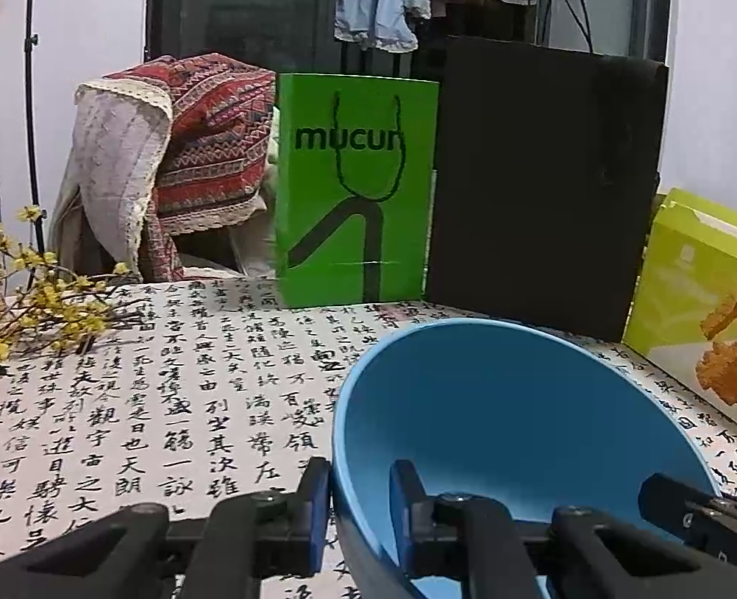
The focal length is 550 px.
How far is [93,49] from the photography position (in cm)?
157.8

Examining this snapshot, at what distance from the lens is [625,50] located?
2381mm

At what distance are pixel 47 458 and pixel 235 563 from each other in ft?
1.275

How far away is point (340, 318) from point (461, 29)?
2831 mm

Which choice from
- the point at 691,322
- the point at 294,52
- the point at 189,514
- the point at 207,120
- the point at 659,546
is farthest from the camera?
the point at 294,52

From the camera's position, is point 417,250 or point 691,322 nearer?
point 691,322

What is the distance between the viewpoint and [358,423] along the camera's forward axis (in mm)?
186

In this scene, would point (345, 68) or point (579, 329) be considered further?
point (345, 68)

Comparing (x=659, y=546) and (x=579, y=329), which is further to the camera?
(x=579, y=329)

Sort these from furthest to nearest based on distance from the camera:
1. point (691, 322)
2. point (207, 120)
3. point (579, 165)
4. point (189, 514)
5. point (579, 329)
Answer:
point (207, 120) > point (579, 329) > point (579, 165) > point (691, 322) > point (189, 514)

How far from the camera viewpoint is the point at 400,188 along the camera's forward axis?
2.128 ft

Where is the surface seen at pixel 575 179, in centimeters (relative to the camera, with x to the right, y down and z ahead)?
(23.7, -14.0, 59.2)

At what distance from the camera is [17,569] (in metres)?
0.063

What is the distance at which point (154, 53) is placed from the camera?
5.833 feet

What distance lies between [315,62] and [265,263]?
1.097 meters

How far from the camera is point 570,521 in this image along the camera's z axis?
92 millimetres

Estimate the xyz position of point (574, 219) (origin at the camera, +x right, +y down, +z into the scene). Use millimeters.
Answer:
(239, -95, 608)

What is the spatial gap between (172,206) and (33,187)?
83.0 centimetres

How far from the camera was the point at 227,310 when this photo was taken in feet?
2.127

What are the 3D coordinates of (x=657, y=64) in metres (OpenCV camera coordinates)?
(0.312, -0.260, 0.500)

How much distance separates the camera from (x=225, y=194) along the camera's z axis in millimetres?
1139

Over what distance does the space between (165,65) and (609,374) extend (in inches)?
44.61

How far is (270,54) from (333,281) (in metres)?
1.639
